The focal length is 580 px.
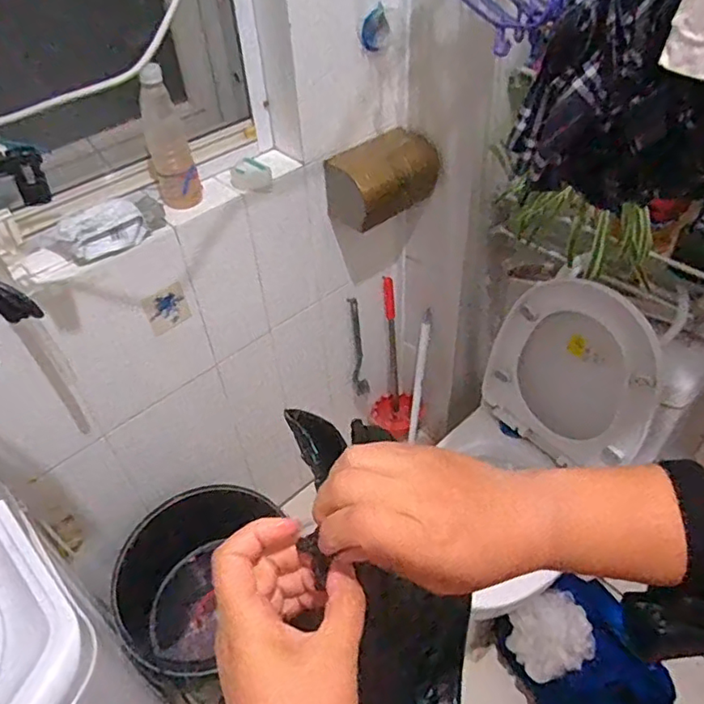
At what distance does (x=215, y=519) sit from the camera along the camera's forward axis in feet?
4.28

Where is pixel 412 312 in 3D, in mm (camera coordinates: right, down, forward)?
(160, -104, 1527)

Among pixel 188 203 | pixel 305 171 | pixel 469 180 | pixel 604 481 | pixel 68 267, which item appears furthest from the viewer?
pixel 469 180

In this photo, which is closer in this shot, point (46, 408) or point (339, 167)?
point (46, 408)

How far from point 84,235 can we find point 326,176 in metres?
0.46

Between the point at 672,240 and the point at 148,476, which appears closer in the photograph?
the point at 672,240

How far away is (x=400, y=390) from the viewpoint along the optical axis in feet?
5.50

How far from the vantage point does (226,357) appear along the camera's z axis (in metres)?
1.22

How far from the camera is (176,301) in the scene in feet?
3.46

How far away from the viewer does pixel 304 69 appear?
3.283 feet

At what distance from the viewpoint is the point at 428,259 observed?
4.640ft

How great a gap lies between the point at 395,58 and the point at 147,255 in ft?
2.01

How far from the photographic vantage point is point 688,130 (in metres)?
0.50

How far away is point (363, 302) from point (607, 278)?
591 mm

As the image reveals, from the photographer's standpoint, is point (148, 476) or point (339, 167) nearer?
point (339, 167)

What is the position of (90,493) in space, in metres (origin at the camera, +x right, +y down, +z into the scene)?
(-0.514, 0.278, 1.130)

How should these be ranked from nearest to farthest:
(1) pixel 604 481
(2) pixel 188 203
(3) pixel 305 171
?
(1) pixel 604 481 < (2) pixel 188 203 < (3) pixel 305 171

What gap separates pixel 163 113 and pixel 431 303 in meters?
0.82

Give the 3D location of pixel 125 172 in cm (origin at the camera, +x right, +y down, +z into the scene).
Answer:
(-38.0, -30.1, 96.8)

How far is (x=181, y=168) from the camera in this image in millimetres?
969

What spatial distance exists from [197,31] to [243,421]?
2.610 feet

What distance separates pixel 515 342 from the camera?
122.4cm

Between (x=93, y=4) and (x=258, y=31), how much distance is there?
26.1 cm
